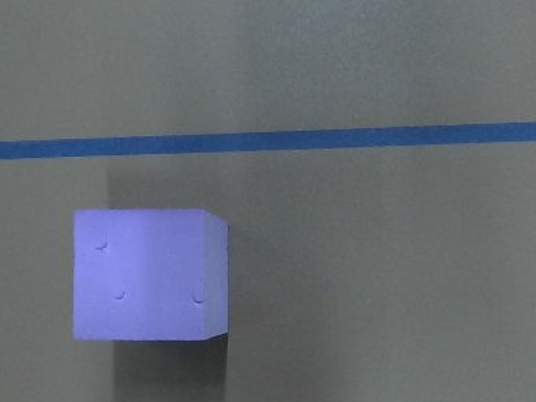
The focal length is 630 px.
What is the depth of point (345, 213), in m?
0.339
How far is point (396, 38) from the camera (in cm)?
33.7
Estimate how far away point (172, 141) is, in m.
0.347
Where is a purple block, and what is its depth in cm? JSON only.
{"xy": [152, 282], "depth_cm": 28.6}
